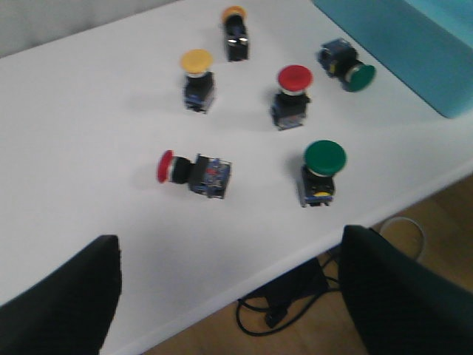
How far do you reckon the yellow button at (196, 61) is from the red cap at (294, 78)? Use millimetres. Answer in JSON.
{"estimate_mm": 115}
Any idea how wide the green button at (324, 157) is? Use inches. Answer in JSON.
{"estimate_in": 1.5}
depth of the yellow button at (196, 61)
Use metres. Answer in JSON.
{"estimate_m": 0.419}
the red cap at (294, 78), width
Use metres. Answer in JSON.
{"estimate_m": 0.036}
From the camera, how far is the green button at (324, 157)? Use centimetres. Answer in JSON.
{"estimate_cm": 32.8}
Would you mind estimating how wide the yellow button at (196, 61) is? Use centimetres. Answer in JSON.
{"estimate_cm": 3.7}
